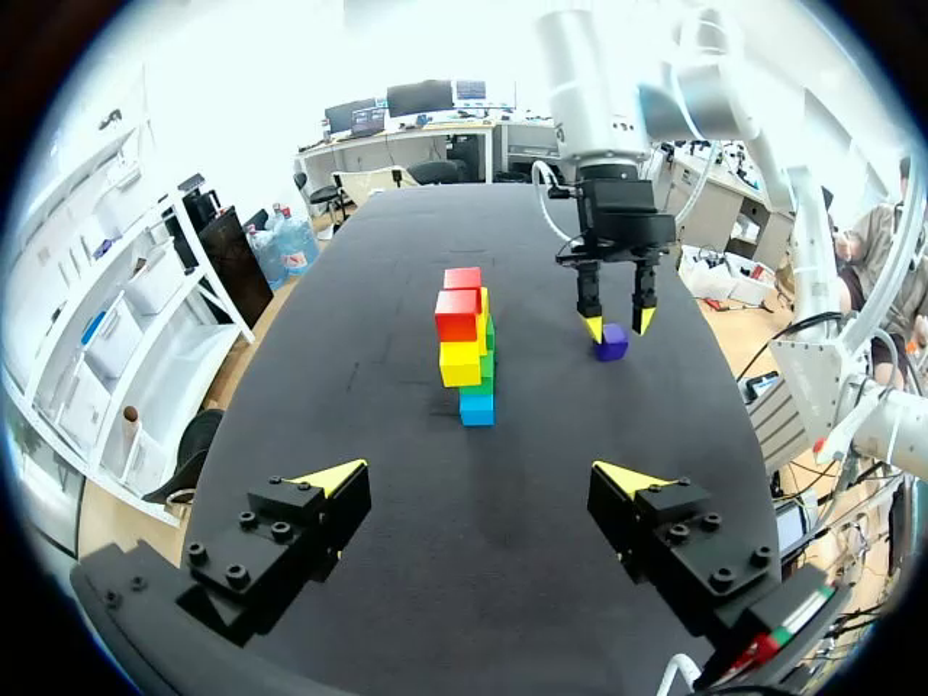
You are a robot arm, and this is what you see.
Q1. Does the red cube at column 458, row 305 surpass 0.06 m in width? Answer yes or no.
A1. No

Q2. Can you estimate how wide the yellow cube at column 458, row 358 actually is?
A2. ~0.030 m

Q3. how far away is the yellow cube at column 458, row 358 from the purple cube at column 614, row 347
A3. ~0.189 m

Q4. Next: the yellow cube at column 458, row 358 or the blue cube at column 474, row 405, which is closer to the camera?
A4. The yellow cube

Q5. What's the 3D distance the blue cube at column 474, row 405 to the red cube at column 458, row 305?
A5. ~0.094 m

